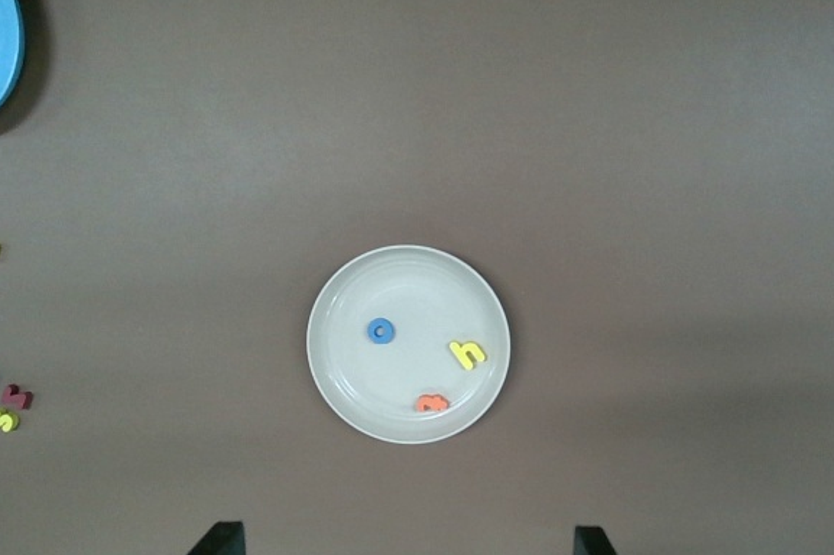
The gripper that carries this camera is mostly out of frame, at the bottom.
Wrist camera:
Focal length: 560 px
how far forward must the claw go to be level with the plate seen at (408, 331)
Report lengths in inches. 15.9 inches.
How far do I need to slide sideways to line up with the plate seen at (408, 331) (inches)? Left 1.1 inches.
